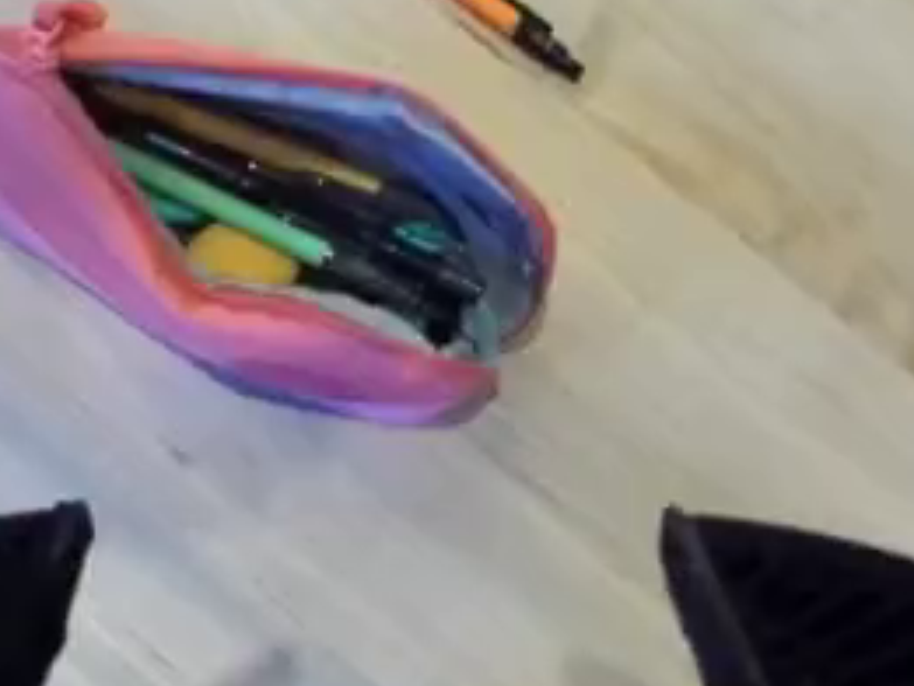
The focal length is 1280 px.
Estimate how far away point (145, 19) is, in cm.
52.2
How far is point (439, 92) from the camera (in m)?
0.524
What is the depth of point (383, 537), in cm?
49.2
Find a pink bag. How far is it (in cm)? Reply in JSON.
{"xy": [288, 348], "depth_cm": 42.5}
